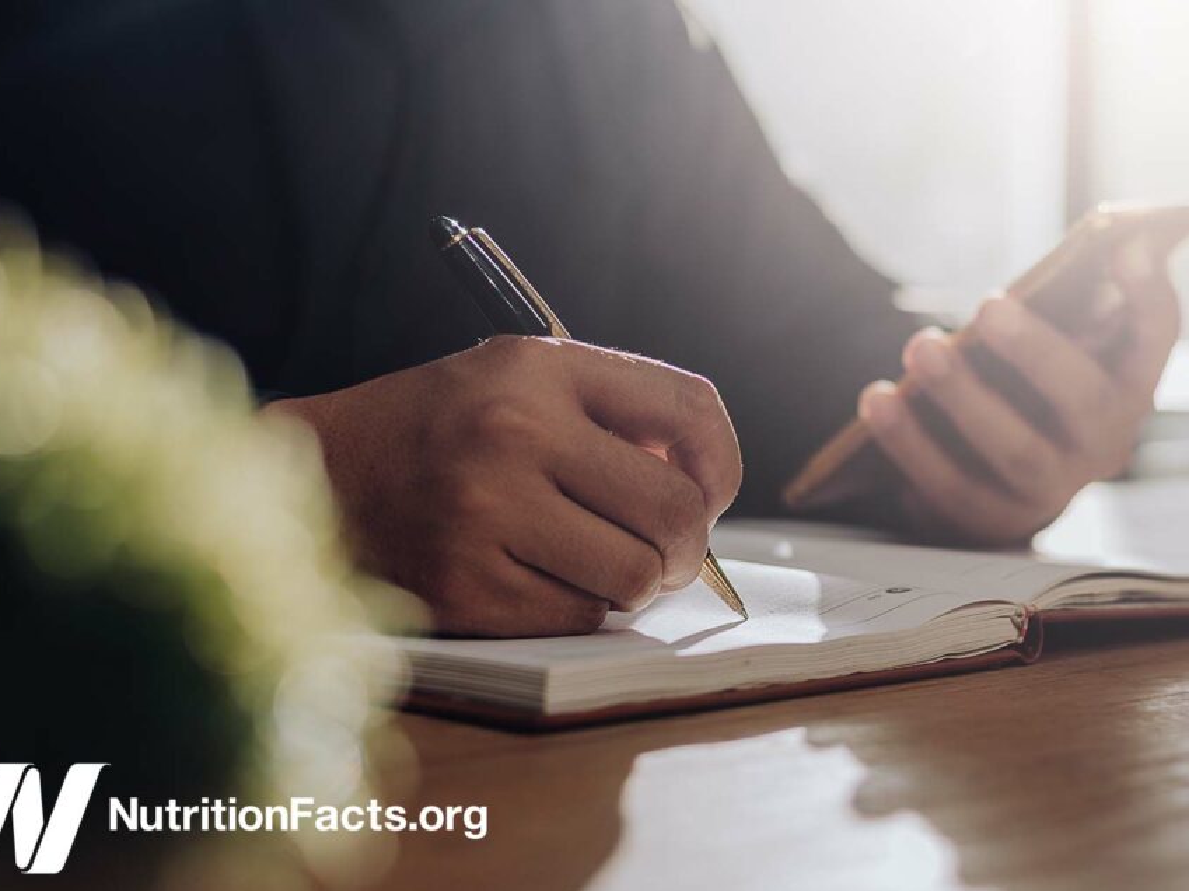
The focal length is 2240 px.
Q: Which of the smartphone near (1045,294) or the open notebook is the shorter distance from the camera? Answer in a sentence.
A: In this photo, of the smartphone near (1045,294) and the open notebook, the one closer to the camera is the open notebook.
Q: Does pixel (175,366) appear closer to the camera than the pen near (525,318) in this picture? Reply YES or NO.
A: YES
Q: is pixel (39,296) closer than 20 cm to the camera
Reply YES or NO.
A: NO
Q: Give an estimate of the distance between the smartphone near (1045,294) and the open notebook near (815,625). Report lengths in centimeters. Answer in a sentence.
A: In the real scene, the smartphone near (1045,294) and the open notebook near (815,625) are separated by 22.8 cm, point to point.
